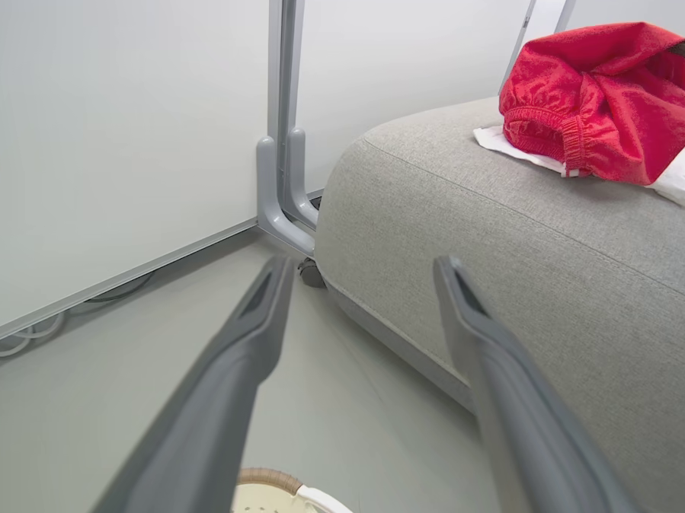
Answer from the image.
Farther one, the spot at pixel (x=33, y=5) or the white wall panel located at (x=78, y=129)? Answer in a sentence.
Of the spot at pixel (x=33, y=5) and the white wall panel located at (x=78, y=129), the one with the larger depth is the white wall panel located at (x=78, y=129).
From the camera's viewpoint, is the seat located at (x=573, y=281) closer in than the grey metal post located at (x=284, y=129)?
yes
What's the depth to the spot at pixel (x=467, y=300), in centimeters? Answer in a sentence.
In this image, the depth of the spot at pixel (x=467, y=300) is roughly 8 cm.
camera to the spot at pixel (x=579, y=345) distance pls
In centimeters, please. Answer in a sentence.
From the viewpoint of this photo, the spot at pixel (x=579, y=345) is 33 cm away.
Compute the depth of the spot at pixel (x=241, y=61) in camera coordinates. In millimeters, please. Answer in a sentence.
In camera coordinates, the spot at pixel (x=241, y=61) has a depth of 566 mm.
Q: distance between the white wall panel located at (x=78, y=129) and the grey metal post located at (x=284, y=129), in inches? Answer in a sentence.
A straight line from the white wall panel located at (x=78, y=129) to the grey metal post located at (x=284, y=129) would be 13 in long.
